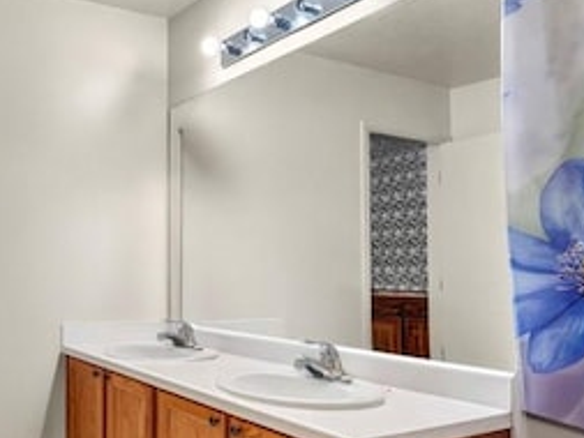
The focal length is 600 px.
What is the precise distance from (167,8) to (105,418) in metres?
1.93

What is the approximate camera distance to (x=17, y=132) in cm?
246

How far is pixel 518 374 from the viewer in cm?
160

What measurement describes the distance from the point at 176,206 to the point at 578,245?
187 centimetres

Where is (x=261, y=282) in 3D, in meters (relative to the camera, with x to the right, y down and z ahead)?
(-0.15, 0.26, 2.46)

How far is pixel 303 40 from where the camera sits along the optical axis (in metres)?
2.27

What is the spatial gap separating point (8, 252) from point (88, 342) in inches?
22.2

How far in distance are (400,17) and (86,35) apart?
1505 mm

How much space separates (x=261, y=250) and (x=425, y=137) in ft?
2.76

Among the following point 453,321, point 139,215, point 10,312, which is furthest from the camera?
point 139,215

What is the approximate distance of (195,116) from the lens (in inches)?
111

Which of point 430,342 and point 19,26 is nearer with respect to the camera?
point 430,342

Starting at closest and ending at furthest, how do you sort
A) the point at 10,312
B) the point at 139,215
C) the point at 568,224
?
the point at 568,224
the point at 10,312
the point at 139,215

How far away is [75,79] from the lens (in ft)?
8.73

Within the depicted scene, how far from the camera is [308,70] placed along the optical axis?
229cm

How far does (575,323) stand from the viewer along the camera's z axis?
57.3 inches

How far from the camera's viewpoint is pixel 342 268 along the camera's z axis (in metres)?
2.13

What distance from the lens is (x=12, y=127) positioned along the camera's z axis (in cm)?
245

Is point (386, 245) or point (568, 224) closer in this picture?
point (568, 224)

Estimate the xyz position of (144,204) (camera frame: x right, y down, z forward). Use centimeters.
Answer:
(-75, -7, 286)

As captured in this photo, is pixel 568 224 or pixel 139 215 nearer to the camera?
pixel 568 224

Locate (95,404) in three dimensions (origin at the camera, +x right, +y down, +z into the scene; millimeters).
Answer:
(-808, 761, 2277)

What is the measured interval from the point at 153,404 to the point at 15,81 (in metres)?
1.55
